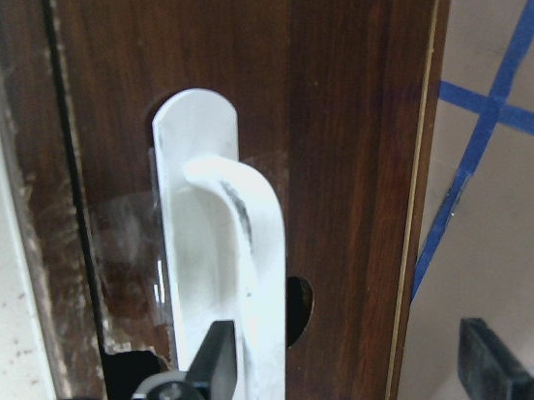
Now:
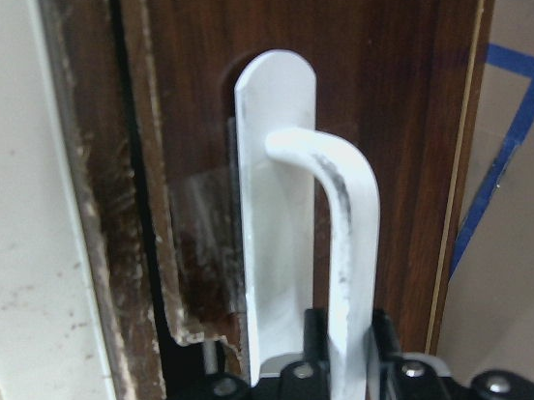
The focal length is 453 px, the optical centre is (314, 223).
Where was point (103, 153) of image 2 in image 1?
[45, 193]
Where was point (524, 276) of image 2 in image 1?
[479, 301]
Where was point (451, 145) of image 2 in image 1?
[406, 175]
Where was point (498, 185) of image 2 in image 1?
[452, 214]
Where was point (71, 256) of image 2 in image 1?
[15, 287]
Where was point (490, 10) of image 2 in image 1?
[441, 49]
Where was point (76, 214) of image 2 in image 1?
[21, 249]
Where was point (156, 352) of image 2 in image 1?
[100, 378]
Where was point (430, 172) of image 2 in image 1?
[386, 201]
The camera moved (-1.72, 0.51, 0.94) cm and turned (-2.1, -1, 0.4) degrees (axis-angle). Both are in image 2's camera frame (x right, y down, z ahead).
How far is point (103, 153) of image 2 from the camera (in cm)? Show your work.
Match in image 1: (45, 193)
Lens distortion: small
Corrected for the turn = (45, 193) rotated by (2.1, 1, -0.4) degrees = (55, 179)
Parallax in x = 55 - 103 = -48 px
Pixels from centre = 55 - 314 = -259 px
Depth = (focal length * move right - pixels from centre * move ahead) / parallax = (453 * (-1.72) - (-259) * 0.94) / (-48) = (-779.16 - (-243.46)) / (-48) = -535.7 / (-48) = 11.2 cm
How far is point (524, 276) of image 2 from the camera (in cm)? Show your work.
Match in image 1: (479, 301)
Lens distortion: small
Corrected for the turn = (479, 301) rotated by (2.1, 1, -0.4) degrees = (488, 283)
Parallax in x = 488 - 524 = -36 px
Pixels from centre = 488 - 314 = 174 px
Depth = (focal length * move right - pixels from centre * move ahead) / parallax = (453 * (-1.72) - 174 * 0.94) / (-36) = (-779.16 - 163.56) / (-36) = -942.72 / (-36) = 26.2 cm
